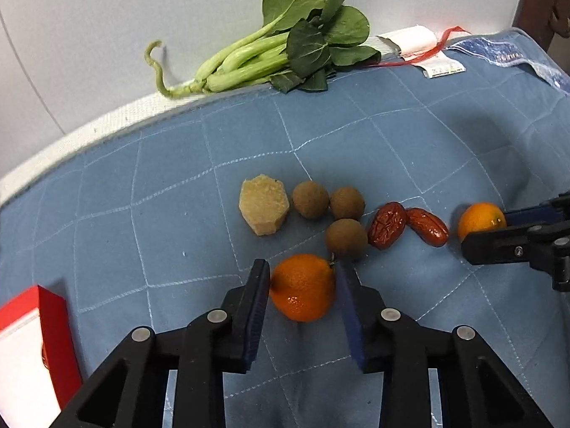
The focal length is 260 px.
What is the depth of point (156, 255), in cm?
14.0
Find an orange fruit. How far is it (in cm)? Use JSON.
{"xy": [303, 282], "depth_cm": 11.2}
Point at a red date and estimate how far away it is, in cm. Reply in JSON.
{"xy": [389, 223], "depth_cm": 13.8}
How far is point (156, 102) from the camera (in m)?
0.221
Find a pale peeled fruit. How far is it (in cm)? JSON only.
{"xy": [263, 198], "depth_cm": 14.2}
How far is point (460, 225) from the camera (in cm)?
13.2
